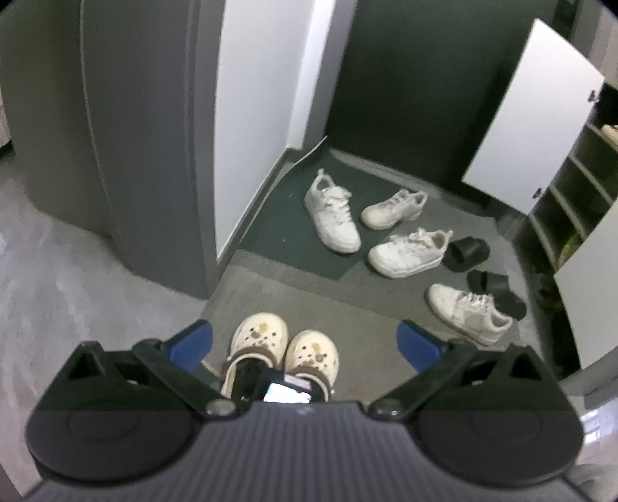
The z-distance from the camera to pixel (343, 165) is 1.162 m.
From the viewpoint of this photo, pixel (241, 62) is 0.410 m away.
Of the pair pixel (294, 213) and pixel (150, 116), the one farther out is pixel (294, 213).
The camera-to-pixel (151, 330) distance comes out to 0.575 m.
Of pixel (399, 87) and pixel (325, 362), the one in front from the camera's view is pixel (325, 362).
